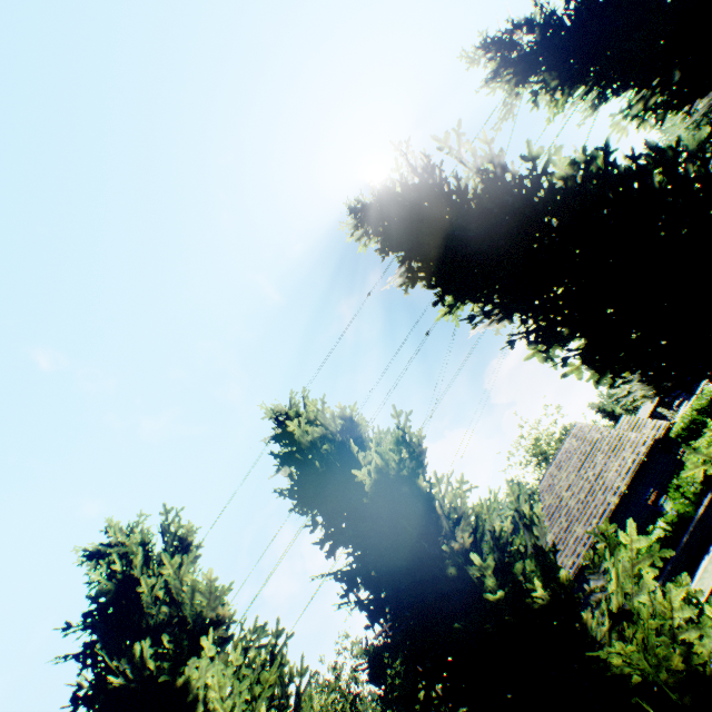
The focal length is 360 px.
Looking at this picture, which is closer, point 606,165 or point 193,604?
point 606,165

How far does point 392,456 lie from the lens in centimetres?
606

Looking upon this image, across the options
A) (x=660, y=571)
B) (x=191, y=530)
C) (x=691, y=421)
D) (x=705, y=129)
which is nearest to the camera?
(x=705, y=129)

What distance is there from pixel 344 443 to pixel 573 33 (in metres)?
9.92

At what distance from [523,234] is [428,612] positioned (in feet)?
21.1

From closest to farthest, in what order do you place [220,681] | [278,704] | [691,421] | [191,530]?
[220,681] → [278,704] → [191,530] → [691,421]

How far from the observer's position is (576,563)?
20203 mm

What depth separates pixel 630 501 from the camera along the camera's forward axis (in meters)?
20.2

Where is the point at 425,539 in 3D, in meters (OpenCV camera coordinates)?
(1.10, 2.89, 5.62)

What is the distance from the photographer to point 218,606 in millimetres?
7688

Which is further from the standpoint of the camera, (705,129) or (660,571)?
(660,571)

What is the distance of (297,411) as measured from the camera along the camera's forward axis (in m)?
8.26

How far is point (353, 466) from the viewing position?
6402 millimetres

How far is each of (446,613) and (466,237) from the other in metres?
5.82

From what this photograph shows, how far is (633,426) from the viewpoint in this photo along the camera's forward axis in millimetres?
22719

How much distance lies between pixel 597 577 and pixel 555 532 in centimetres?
2186

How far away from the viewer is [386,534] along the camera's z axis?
5.54 meters

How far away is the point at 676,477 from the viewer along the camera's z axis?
18.0 m

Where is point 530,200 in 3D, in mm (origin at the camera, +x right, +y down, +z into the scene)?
(3018, -2691, 6172)

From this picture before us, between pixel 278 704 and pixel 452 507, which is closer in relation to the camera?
pixel 452 507

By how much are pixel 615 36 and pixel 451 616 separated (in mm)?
11731

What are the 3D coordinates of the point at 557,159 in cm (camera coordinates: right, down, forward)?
(345, -335, 608)

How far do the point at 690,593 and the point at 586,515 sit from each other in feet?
66.5
